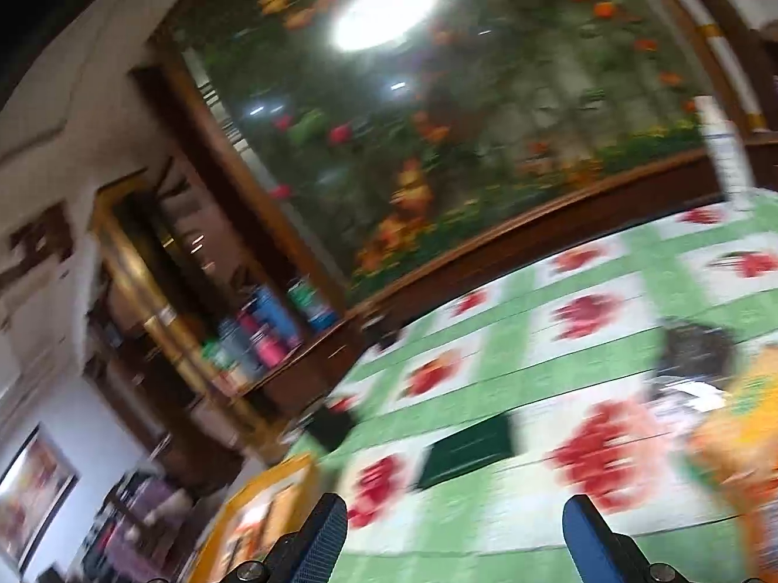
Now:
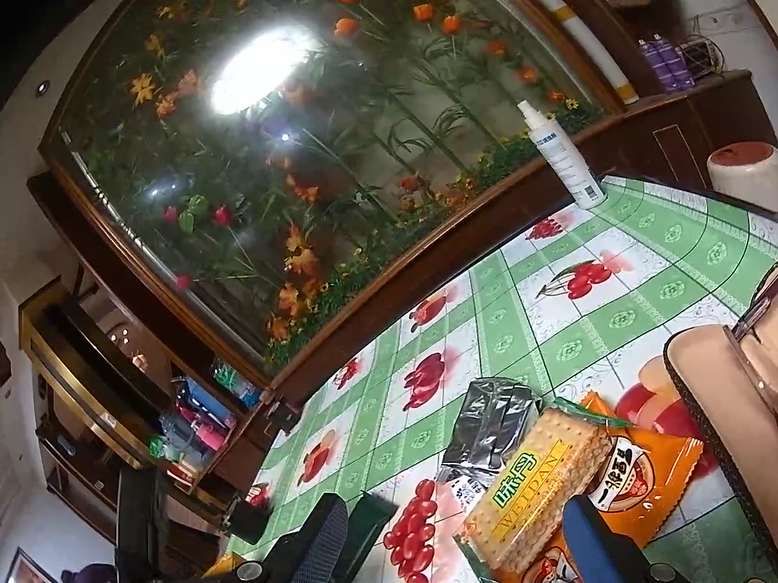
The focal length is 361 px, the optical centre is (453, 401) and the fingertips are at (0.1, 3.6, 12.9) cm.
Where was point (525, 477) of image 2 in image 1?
[763, 395]
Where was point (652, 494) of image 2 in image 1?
out of view
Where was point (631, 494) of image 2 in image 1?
out of view
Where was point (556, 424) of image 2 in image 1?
out of view
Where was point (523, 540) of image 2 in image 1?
[771, 450]
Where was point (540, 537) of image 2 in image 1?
out of view
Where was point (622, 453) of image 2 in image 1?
out of view
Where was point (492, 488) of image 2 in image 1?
[723, 405]
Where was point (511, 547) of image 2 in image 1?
[758, 455]
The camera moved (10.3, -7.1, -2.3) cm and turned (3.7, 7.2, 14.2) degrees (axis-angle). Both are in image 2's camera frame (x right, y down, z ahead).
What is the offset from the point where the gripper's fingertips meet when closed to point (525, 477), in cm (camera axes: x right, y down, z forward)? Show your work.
Match in image 1: (763, 395)
Lens distortion: too large to triangulate
Depth ≈ 18.2 cm
Right of the camera ≈ 3.8 cm
Down from the camera ≈ 3.9 cm
Offset = (right, down, depth) - fingertips = (3.8, 3.9, 18.2) - (0.1, 3.6, 12.9) = (3.7, 0.3, 5.3) cm
If I closed now, would that point be between the fingertips? no
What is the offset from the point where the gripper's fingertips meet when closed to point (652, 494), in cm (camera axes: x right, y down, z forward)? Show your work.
Match in image 1: out of view, so can't triangulate
Depth ≈ 15.0 cm
Right of the camera ≈ 9.5 cm
Down from the camera ≈ 4.4 cm
Offset = (right, down, depth) - fingertips = (9.5, 4.4, 15.0) - (0.1, 3.6, 12.9) = (9.4, 0.8, 2.1) cm
If I closed now, would that point be between the fingertips? no
